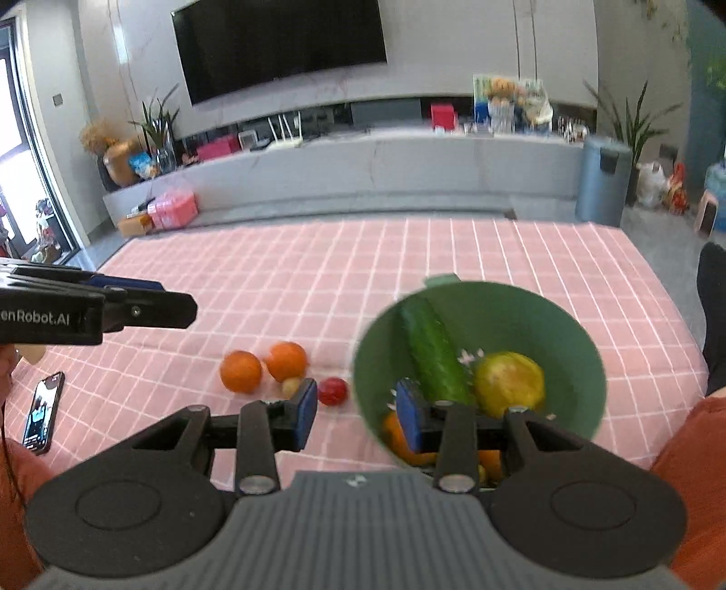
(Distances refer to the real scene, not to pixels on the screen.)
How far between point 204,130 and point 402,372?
2.205m

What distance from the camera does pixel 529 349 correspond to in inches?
11.39

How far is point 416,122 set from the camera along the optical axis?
1.666 meters

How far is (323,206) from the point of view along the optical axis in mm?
1687

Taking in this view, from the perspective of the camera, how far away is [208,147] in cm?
181.7

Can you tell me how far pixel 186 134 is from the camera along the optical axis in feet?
6.134

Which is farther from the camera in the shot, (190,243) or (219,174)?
(219,174)

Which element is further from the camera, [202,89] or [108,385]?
[202,89]

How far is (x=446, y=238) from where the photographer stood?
0.516 metres

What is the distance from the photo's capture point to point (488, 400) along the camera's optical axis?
24.1 centimetres

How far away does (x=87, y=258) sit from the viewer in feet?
6.181

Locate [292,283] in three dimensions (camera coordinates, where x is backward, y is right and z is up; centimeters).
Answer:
(-47.8, -9.3, 3.2)

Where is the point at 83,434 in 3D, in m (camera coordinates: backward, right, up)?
(-0.302, -0.348, -0.162)

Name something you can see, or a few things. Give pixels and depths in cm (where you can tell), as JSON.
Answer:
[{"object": "phone", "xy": [43, 411]}, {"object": "green colander bowl", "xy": [590, 363], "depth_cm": 21.9}, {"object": "small yellow fruit", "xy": [291, 386]}, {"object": "cucumber", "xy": [431, 354], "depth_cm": 25.5}, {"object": "yellow-green fruit", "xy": [508, 386], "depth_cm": 23.3}, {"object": "red fruit", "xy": [332, 391], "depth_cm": 30.3}]

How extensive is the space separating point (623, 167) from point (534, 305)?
1.326 m

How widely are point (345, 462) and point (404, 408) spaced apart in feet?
0.555

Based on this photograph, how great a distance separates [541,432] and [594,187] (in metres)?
1.534

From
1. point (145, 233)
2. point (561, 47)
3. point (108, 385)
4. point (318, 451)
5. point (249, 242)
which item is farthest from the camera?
point (145, 233)
